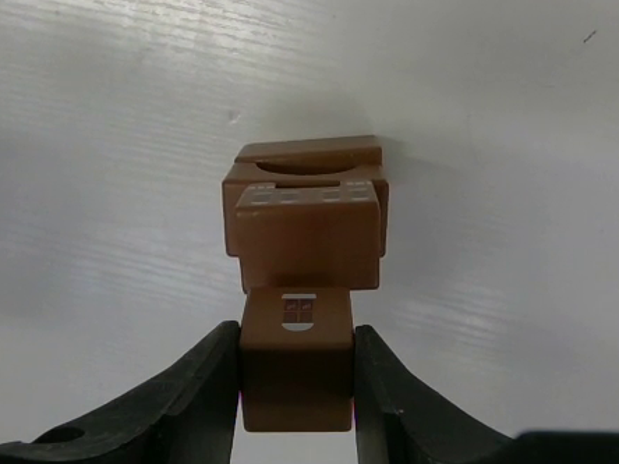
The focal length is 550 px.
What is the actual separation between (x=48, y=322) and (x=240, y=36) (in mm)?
176

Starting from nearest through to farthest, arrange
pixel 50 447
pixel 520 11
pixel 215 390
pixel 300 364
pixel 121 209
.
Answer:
pixel 50 447
pixel 215 390
pixel 300 364
pixel 520 11
pixel 121 209

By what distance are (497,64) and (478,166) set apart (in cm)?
4.4

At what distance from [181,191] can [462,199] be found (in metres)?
0.131

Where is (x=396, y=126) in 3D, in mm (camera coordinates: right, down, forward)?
(39, -47, 245)

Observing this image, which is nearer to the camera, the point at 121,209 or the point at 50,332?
the point at 121,209

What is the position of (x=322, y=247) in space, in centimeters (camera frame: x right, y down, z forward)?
(0.4, 0.5, 17.1)

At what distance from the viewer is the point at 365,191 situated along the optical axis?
0.177 m

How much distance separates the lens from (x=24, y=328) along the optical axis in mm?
286

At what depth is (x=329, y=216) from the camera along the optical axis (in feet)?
0.551

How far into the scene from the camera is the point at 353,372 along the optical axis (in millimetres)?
133

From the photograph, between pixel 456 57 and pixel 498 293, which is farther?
pixel 498 293

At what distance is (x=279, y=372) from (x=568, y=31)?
19.0 cm

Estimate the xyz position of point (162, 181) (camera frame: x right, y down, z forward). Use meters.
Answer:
(-0.068, -0.023, 0.258)

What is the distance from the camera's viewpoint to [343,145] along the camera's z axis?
22.8 centimetres

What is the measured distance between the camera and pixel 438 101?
0.241 m

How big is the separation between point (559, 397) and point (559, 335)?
1.56 inches

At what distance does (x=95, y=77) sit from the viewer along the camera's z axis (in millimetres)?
243

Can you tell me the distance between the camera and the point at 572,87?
0.777 feet

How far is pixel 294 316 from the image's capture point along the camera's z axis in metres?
0.148

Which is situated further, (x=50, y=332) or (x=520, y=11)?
(x=50, y=332)

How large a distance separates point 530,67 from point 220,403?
0.644 ft

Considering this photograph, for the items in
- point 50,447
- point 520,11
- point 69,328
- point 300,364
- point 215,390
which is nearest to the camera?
point 50,447
